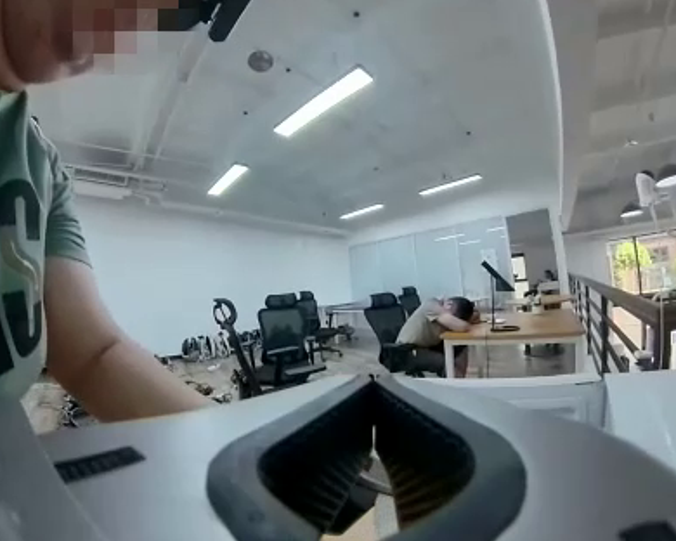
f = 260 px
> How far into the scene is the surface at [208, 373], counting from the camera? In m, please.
3.741 metres.
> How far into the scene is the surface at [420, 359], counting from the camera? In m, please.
2.046 metres.
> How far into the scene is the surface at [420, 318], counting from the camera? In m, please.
2.096 metres.
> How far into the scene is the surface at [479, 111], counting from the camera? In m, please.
3.155 metres.
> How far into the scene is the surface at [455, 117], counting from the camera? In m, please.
3.349 metres.
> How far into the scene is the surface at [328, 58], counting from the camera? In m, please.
2.342 metres.
